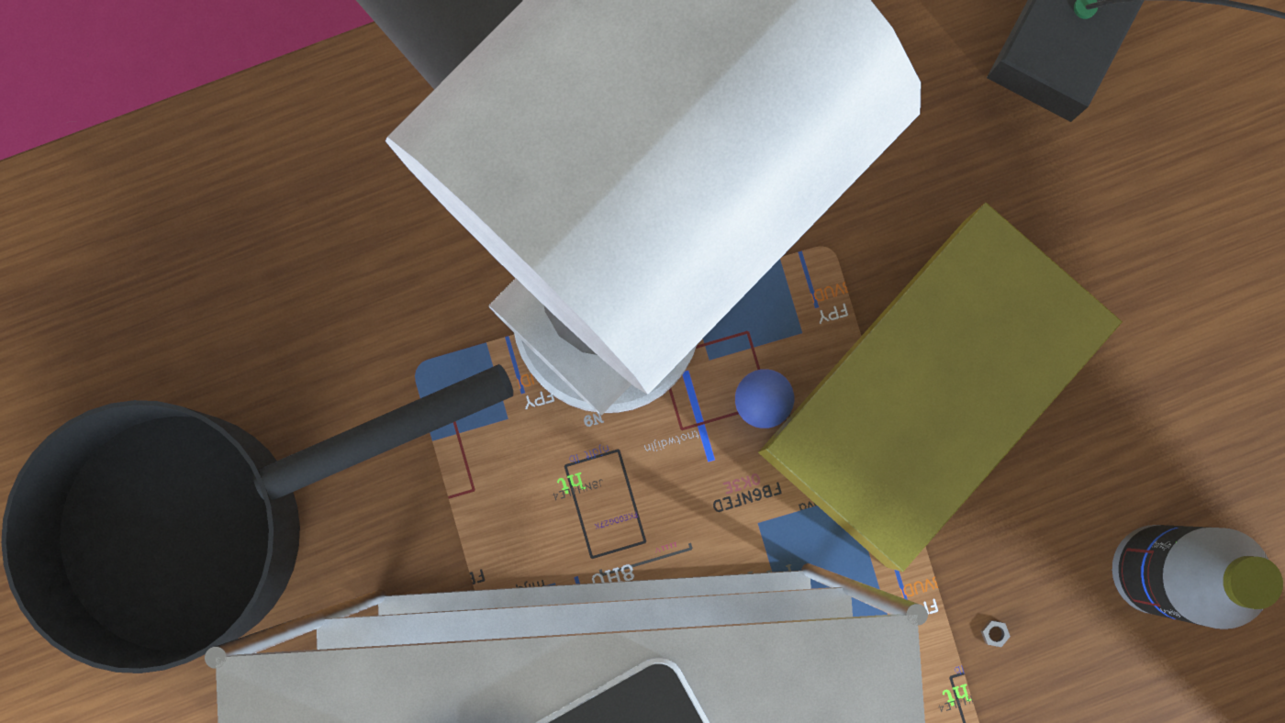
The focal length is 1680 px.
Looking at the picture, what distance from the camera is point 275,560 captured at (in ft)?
3.488

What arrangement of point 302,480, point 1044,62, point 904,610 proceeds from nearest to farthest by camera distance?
point 904,610 < point 302,480 < point 1044,62

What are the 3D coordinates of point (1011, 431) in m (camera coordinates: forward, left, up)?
(1.075, -0.236, -0.045)

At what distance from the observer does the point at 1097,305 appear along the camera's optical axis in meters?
1.082

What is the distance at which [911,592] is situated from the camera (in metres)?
1.138

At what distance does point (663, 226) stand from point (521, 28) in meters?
0.063

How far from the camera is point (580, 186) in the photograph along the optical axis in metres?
0.396

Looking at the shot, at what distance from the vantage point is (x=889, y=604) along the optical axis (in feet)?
2.436

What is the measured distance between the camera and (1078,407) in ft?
3.774

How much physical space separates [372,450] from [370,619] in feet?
0.519

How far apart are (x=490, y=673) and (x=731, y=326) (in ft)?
1.642

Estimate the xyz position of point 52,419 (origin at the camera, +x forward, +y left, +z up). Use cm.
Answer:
(114.7, 40.4, -4.0)

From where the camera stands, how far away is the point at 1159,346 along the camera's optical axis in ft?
3.786

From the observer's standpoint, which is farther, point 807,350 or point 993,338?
point 807,350

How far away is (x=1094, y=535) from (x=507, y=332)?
425mm

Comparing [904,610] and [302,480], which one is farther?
[302,480]

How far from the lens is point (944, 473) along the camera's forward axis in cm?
107.3
